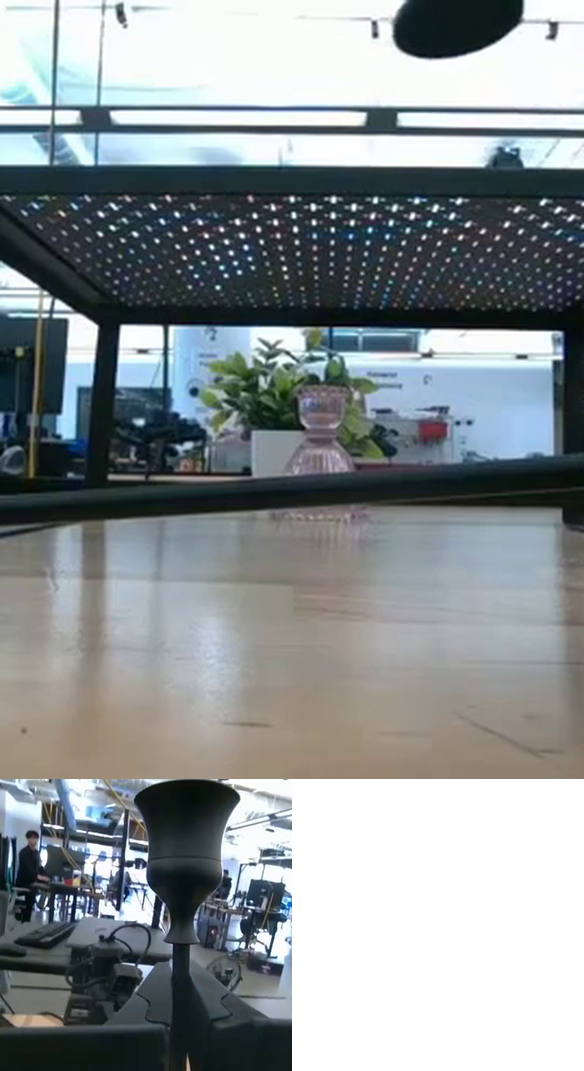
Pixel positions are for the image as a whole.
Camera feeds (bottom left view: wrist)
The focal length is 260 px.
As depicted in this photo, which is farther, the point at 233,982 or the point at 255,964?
the point at 255,964

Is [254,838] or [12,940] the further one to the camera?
[254,838]

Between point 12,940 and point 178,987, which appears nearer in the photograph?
point 178,987

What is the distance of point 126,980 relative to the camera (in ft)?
1.521

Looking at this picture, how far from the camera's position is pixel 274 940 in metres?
4.651

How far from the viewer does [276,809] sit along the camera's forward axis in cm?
377.1

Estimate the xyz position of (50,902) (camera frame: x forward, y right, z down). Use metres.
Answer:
(3.712, -1.338, -0.312)

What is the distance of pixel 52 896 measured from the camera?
3.682m

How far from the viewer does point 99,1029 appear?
36 millimetres

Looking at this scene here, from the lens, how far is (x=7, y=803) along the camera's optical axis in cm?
477.3

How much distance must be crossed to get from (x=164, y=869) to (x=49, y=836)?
534.6 cm

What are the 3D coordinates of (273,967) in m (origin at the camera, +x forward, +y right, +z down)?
(4.131, 2.013, 0.676)

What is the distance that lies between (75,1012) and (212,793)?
411 mm

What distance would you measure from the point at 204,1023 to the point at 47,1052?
4.3 cm

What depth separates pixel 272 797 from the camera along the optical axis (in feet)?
12.328

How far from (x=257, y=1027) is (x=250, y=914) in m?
4.886

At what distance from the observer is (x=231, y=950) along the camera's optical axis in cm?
468.4
